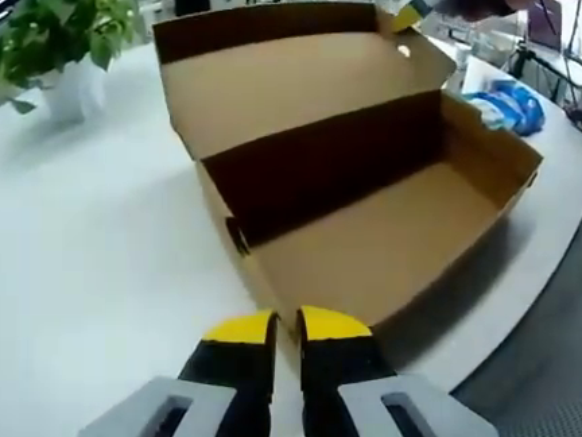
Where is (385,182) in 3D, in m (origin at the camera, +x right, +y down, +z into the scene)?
(0.106, -0.038, 0.303)

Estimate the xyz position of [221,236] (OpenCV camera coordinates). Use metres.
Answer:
(-0.066, 0.018, 0.266)

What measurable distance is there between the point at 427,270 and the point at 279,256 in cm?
13.3

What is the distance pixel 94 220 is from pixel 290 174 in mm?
233

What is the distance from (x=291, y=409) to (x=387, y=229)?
18.0 cm

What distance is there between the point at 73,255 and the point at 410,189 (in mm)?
381

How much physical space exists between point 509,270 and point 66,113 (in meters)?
0.755

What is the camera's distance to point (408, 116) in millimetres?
284

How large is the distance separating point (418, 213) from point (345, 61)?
18.3 centimetres

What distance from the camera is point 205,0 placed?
2.061m

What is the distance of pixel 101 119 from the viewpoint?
435 millimetres

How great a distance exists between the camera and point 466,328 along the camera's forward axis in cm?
19.6

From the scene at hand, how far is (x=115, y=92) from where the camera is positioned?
51.7 cm

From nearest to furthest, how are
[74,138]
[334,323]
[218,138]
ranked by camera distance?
[334,323] < [218,138] < [74,138]

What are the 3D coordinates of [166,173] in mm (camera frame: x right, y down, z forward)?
(-155, -53, 327)

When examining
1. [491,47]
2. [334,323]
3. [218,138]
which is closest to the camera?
[334,323]

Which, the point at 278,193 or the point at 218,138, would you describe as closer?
the point at 218,138

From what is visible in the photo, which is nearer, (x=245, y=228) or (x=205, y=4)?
(x=245, y=228)

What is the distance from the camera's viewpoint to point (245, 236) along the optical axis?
259 millimetres

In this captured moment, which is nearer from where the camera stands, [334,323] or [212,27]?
[334,323]

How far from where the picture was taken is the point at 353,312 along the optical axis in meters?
0.212

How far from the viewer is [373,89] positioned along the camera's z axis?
26.2 centimetres

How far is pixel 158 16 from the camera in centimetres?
225.7
